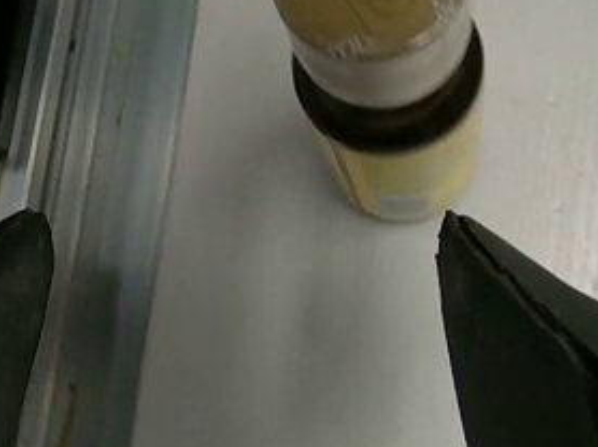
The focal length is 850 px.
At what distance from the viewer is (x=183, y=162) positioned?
0.273 metres

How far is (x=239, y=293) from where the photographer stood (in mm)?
266

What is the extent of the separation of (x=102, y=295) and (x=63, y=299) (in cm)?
1.3

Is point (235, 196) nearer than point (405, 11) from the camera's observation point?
No

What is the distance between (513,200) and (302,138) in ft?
0.221

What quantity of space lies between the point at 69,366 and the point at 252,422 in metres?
0.062

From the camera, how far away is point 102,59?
28.3 cm

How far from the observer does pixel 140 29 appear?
28.2 cm

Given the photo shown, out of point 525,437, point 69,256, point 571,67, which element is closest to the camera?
point 525,437

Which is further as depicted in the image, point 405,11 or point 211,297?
point 211,297

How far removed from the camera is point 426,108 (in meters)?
0.148

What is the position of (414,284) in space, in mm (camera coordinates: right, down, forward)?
(34, 18, 258)

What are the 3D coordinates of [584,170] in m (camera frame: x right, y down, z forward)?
(0.085, -0.016, 0.253)

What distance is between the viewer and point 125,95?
280 mm

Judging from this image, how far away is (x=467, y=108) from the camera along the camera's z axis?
16.0 centimetres

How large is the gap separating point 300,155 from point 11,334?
150 mm

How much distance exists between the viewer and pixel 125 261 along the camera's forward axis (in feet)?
0.902

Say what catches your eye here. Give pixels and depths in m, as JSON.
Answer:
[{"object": "bottle", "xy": [377, 54], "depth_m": 0.115}, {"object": "aluminium rail", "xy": [117, 172], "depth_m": 0.278}]
